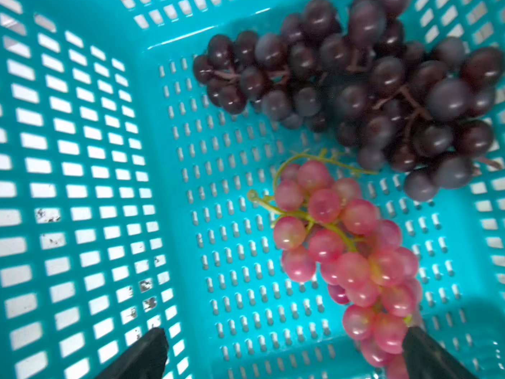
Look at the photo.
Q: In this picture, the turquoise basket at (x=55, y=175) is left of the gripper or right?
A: For the turquoise basket at (x=55, y=175), it's left.
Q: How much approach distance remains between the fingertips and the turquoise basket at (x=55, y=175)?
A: Estimated 43 mm.
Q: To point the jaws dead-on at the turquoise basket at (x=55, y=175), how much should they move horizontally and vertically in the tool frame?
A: Go 109 mm left and 47 mm up.
